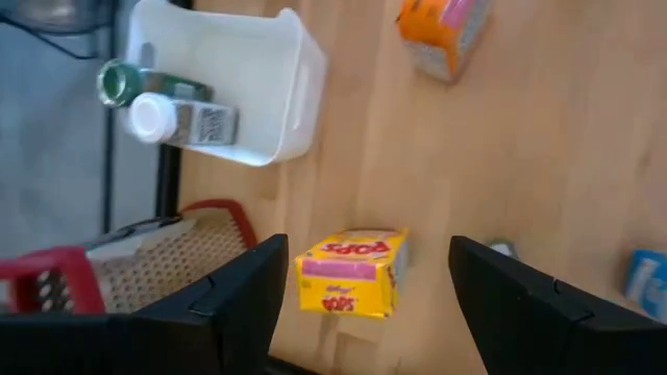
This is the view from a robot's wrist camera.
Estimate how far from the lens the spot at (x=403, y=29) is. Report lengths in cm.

Roughly 22.1 centimetres.

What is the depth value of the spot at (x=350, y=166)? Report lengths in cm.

Roughly 35.9 centimetres.

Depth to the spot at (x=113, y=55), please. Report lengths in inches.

Roughly 62.2 inches.

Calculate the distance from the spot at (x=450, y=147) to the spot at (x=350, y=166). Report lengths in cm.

Roughly 10.2 centimetres.

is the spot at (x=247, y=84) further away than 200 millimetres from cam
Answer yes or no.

Yes.

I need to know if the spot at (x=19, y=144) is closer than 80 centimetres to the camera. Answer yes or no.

No.

